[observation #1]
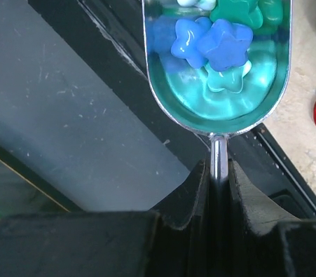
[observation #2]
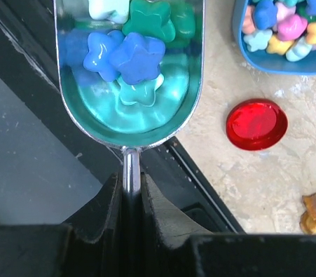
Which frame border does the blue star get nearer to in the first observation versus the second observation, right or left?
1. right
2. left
1
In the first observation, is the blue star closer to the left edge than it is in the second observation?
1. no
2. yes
1
